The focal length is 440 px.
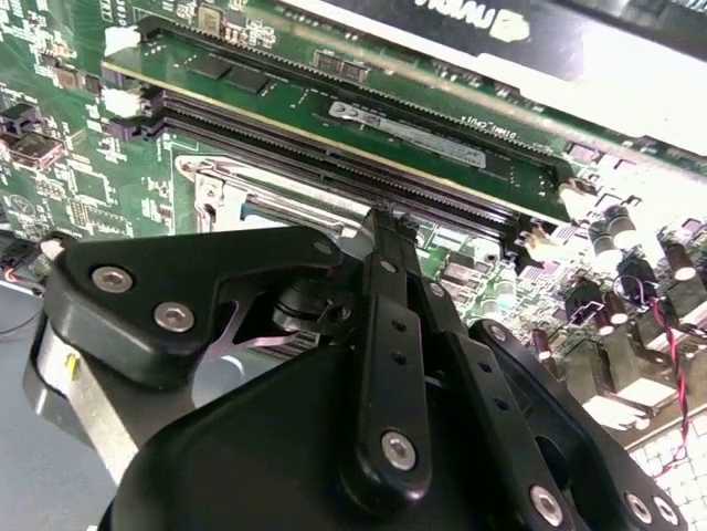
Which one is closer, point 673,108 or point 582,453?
point 673,108

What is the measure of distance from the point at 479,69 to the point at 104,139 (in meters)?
0.16

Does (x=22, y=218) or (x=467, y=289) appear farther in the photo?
(x=22, y=218)

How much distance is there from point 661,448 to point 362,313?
152 millimetres

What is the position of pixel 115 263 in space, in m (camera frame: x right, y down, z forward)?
(-0.041, 0.000, 0.075)

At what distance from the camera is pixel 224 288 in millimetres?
87

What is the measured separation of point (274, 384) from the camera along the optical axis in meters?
0.07

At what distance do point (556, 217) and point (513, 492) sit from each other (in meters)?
0.08

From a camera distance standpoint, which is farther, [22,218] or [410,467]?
[22,218]

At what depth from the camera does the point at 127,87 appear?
139 mm

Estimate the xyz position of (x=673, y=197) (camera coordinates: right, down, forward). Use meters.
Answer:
(0.106, -0.022, 0.143)

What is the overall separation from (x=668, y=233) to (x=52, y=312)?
18.0 centimetres

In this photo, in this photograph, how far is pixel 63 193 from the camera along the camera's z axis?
0.20 metres

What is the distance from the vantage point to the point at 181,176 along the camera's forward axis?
0.18m

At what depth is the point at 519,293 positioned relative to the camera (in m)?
0.18

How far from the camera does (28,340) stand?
230 mm

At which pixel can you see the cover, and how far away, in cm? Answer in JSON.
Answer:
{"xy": [215, 183], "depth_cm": 16.9}

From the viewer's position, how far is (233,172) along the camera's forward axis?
0.17 m
